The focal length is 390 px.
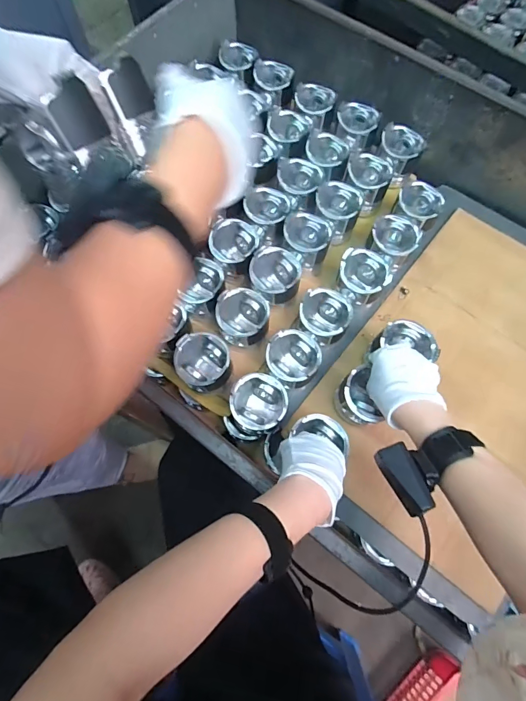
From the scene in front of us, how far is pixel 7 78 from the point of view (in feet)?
1.069

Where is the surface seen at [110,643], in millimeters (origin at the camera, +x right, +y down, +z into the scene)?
(-97, 188, 250)

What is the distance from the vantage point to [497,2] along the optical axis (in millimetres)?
1155

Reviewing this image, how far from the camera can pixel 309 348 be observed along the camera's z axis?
23.94 inches

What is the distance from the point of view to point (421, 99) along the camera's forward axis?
70.2 cm

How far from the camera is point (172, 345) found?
59.0 cm

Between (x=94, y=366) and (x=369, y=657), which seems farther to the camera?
(x=369, y=657)

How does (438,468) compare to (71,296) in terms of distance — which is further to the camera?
(438,468)

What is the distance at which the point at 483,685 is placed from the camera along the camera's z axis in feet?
0.909

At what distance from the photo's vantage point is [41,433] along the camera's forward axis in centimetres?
17.9

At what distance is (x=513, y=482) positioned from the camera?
338 millimetres

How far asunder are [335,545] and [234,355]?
1.092 feet

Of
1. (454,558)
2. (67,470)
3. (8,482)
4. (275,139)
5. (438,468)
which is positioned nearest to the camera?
(438,468)

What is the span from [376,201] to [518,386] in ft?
1.321

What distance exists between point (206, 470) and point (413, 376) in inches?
15.05

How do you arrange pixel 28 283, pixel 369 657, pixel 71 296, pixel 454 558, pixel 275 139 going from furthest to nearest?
pixel 369 657 > pixel 275 139 > pixel 454 558 > pixel 71 296 > pixel 28 283

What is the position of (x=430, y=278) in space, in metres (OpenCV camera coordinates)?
(0.302, -0.129, 0.702)

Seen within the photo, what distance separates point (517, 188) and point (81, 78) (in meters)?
0.740

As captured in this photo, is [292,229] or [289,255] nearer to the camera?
[289,255]

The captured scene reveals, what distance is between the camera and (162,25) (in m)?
0.704

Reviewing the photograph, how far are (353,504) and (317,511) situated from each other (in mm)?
232

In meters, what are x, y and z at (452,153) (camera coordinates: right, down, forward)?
(0.360, -0.373, 0.740)

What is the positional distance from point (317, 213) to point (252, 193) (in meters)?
0.121
